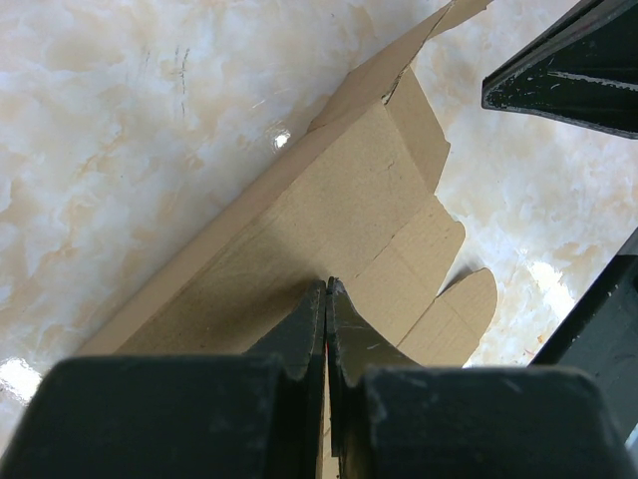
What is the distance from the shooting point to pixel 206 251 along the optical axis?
0.149 m

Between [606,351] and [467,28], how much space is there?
290mm

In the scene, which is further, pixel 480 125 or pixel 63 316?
pixel 480 125

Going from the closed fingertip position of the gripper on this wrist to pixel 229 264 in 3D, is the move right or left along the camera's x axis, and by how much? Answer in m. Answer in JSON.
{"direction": "left", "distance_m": 0.033}

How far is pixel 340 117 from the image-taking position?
17.6cm

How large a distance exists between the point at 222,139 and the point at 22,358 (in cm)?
14.6

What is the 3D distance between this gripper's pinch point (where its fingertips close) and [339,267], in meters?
0.011

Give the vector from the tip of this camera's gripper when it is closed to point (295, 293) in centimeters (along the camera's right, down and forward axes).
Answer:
(-1.2, 0.1, -0.2)

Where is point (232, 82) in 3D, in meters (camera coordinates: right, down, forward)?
(-0.050, -0.087, 0.213)

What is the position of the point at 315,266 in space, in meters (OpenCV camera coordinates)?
(-0.003, 0.010, 0.149)

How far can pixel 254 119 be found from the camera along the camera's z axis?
219 millimetres

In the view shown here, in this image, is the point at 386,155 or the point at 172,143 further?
the point at 172,143

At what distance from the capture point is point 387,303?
0.836 ft

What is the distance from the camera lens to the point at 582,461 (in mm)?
29

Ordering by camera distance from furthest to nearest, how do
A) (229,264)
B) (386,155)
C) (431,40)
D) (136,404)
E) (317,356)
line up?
(431,40) → (386,155) → (229,264) → (317,356) → (136,404)

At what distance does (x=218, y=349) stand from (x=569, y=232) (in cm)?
29.9

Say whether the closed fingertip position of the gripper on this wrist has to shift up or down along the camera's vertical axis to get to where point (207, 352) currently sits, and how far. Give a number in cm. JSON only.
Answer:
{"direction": "down", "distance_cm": 2.0}

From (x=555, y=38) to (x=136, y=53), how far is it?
0.669 ft

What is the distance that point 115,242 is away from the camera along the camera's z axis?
0.645 feet

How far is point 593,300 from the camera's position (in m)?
0.330

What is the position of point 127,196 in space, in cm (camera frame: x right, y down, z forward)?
(-10.0, -2.2, 19.7)

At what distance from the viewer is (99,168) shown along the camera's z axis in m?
0.192

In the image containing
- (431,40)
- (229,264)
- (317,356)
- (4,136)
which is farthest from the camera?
(431,40)

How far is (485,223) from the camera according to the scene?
0.282 metres

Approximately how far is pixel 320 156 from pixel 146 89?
0.115 metres

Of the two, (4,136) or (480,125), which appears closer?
(4,136)
